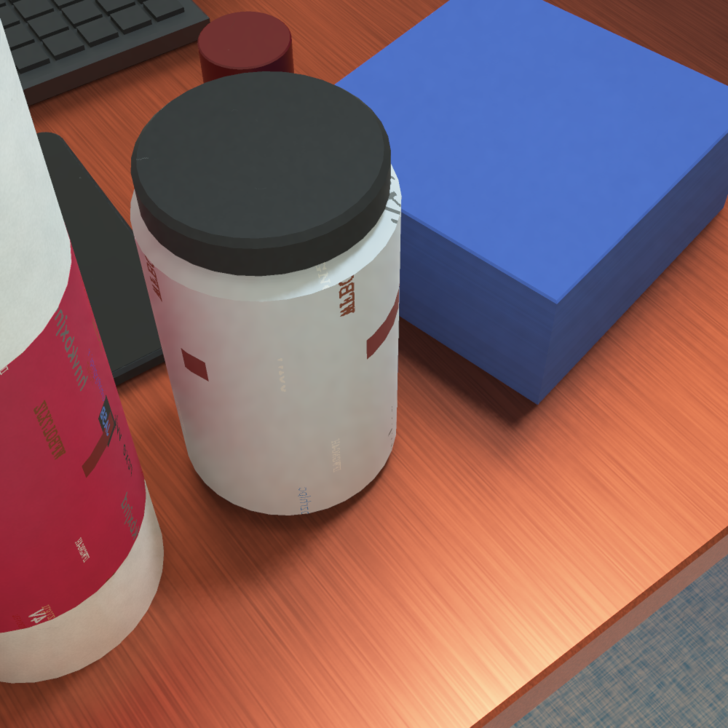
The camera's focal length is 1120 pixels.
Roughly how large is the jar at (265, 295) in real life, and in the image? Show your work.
True size ≈ 15.7 cm
Opposite edges: (265, 71), (265, 512)
Apparent size = 512 - 71 = 441 px
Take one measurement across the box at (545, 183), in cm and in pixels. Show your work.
True size ≈ 15.3 cm
Opposite edges: (394, 41), (651, 283)
Apparent size = √((651 - 394)² + (283 - 41)²) = 353 px
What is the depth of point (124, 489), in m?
0.346
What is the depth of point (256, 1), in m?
0.616
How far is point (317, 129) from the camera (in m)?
0.330
